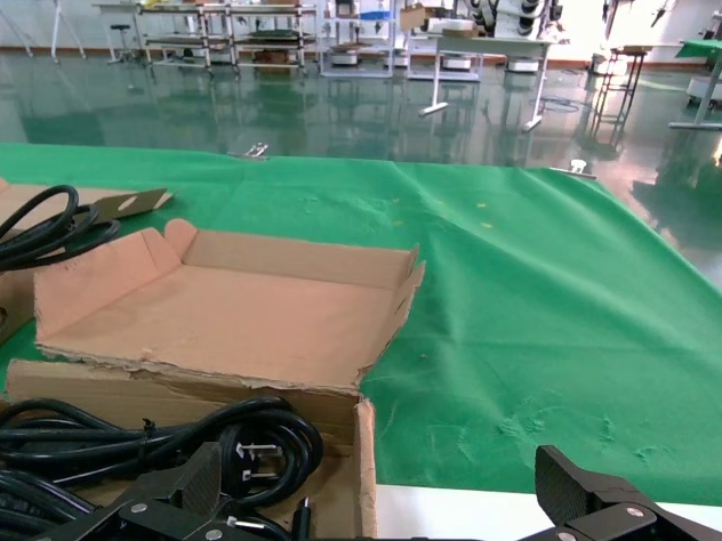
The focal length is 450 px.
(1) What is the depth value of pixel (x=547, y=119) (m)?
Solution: 3.602 m
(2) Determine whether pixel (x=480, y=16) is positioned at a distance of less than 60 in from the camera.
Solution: No
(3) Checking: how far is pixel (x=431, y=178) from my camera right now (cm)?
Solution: 65.5 cm
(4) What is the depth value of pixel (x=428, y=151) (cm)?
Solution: 303.4 cm
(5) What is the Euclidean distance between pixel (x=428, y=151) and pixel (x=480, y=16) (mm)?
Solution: 1102 mm
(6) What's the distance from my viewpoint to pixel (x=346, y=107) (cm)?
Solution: 389.0 cm
